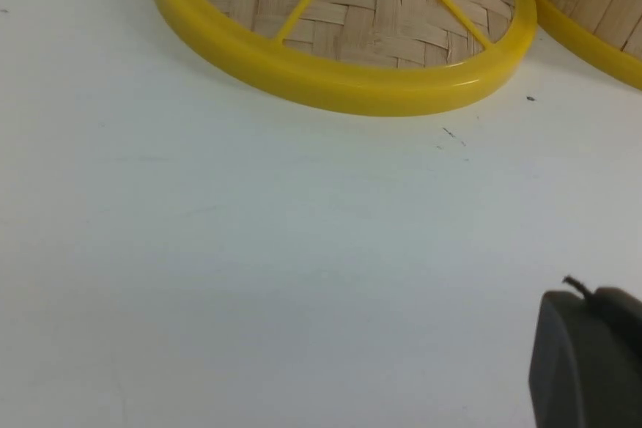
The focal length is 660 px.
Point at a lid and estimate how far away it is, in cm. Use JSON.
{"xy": [352, 4], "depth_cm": 33.4}
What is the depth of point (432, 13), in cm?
34.5
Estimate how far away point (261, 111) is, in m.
0.305
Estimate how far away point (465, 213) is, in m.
0.282
